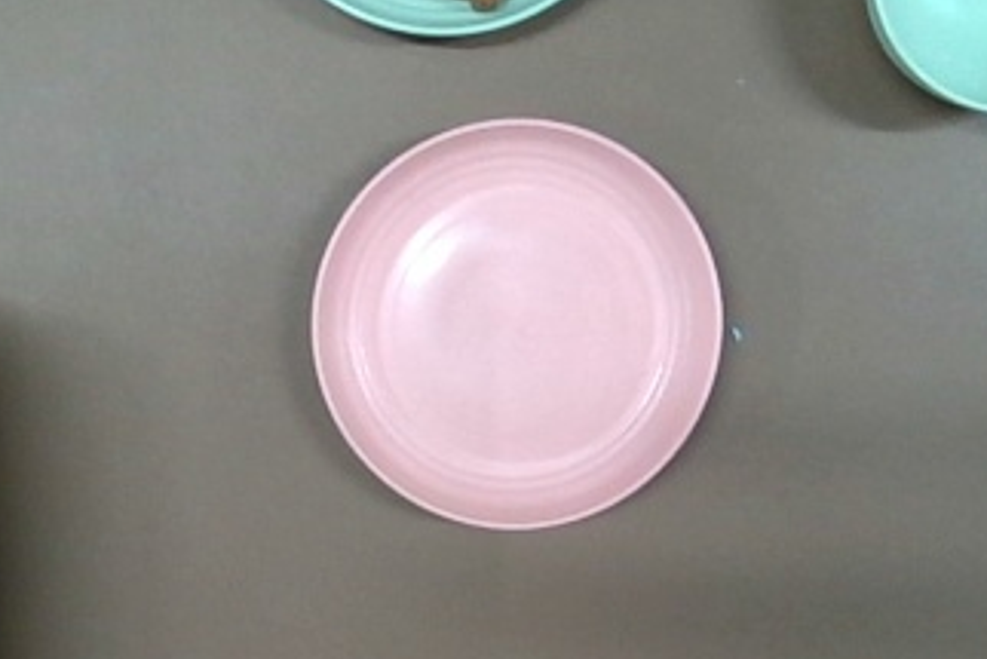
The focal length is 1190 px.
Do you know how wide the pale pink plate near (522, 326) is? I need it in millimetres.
205
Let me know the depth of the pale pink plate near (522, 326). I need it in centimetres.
60
